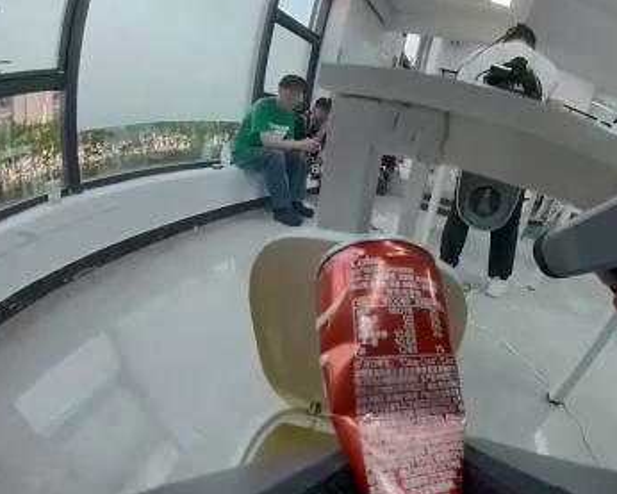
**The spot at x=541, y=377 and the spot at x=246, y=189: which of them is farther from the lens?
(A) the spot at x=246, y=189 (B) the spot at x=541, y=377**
A

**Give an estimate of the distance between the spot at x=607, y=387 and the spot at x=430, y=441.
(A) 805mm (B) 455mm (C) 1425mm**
C

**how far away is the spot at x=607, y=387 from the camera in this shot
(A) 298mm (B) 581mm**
B

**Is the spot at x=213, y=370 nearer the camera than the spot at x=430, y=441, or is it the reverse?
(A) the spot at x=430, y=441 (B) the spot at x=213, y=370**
A

